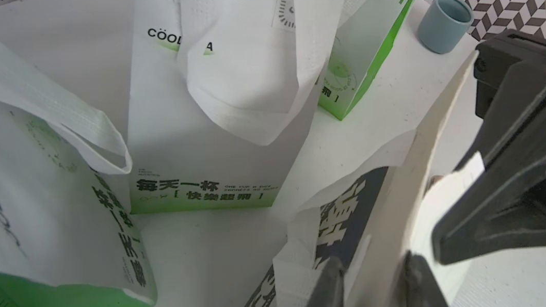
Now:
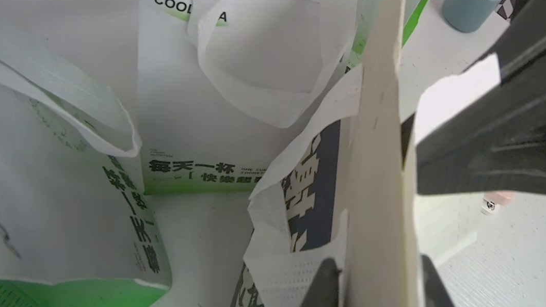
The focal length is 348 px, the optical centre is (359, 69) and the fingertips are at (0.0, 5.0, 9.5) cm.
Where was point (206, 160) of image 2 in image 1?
[191, 179]
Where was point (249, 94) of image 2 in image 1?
[233, 115]
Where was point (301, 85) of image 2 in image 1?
[280, 106]
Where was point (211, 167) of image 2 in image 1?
[196, 186]
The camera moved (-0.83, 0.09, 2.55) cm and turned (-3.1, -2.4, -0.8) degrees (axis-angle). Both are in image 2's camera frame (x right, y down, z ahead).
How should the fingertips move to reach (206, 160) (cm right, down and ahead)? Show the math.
In image 1: (191, 179)
Lens distortion: small
Corrected for the turn = (191, 179) rotated by (3.1, 2.4, 0.8) degrees = (210, 155)
Shift in y = 155 − 160 = -5 px, too small to triangulate
Depth by eye ≈ 26.2 cm
Right of the camera ≈ -11.6 cm
Down from the camera ≈ 6.5 cm
From the fingertips = (right, down, depth) − fingertips = (-11.6, 6.5, 26.2) − (0.0, 5.0, 9.5) = (-11.6, 1.5, 16.7) cm
Between the fingers? no
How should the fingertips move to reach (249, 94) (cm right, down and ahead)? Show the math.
In image 1: (233, 115)
Lens distortion: small
Corrected for the turn = (233, 115) rotated by (3.1, 2.4, 0.8) degrees = (249, 94)
Shift in x = 249 − 249 = 0 px, too small to triangulate
Depth by eye ≈ 20.2 cm
Right of the camera = (x − centre x) × depth ÷ focal length = (249 − 359) × 20.2 ÷ 348 = -6.4 cm
Down from the camera = (y − centre y) × depth ÷ focal length = (94 − 69) × 20.2 ÷ 348 = 1.5 cm
From the fingertips = (right, down, depth) − fingertips = (-6.4, 1.5, 20.2) − (0.0, 5.0, 9.5) = (-6.4, -3.5, 10.7) cm
Between the fingers? no
